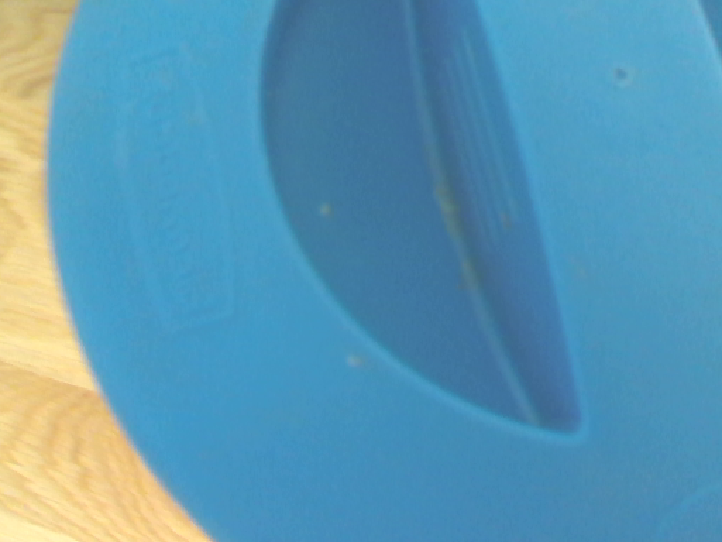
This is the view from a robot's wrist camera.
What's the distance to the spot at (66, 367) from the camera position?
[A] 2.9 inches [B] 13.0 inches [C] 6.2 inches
B

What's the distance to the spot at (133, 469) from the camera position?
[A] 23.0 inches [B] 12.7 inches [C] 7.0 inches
B

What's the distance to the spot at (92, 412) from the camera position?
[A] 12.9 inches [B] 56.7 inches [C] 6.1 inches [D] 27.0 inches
A

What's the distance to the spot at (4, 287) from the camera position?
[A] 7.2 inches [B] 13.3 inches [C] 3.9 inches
B

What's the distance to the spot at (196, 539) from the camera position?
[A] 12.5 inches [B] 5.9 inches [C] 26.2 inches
A

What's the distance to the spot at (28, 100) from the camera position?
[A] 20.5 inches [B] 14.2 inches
B

